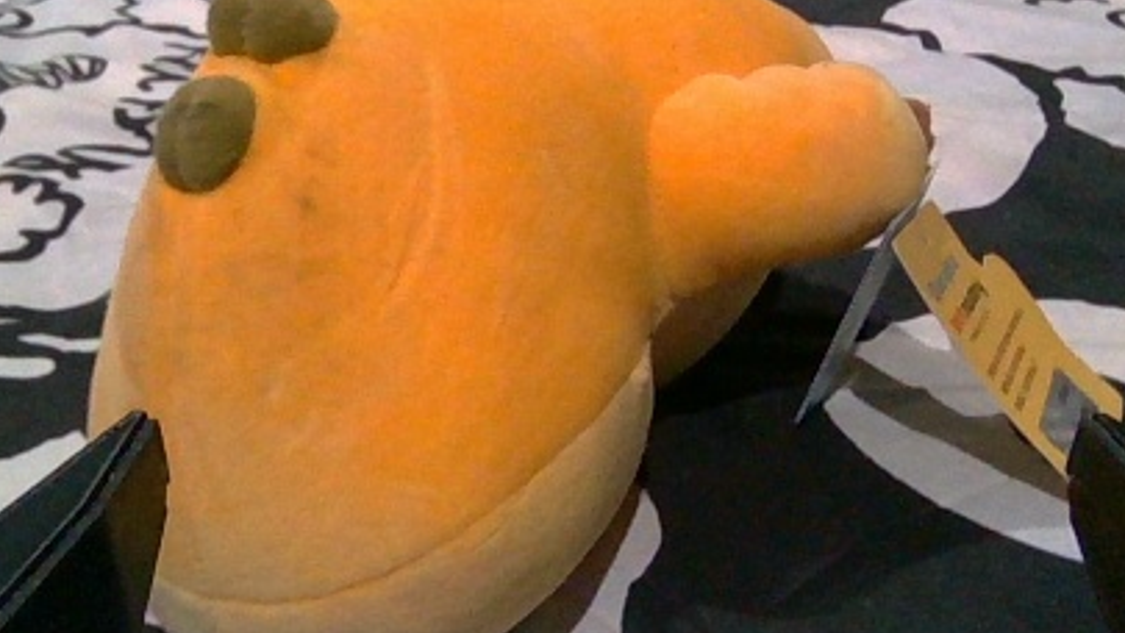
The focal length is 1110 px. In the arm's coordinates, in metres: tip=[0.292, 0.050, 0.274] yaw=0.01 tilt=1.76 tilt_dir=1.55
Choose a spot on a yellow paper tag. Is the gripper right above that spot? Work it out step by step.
Yellow paper tag: pixel (998, 334)
Spot straight below the gripper: below the image
Offset right in the image ~ 0.095 m
Offset up in the image ~ 0.139 m
Image right, in the arm's axes = (cos(yaw), sin(yaw)) = (cos(0.01), sin(0.01)) = (1.000, 0.010)
Image up, in the arm's axes = (-sin(yaw), cos(yaw)) = (-0.010, 1.000)
Move = offset right * image right + offset up * image up = 0.095 * (1.000, 0.010) + 0.139 * (-0.010, 1.000) = (0.094, 0.140) m
New position = tip + move = (0.292, 0.050) + (0.094, 0.140) = (0.386, 0.190) m
Distance to move = sqrt(0.094**2 + 0.140**2) = 0.169 m
Lined up (within 0.02 m)? 0.169 >= 0.02, so no
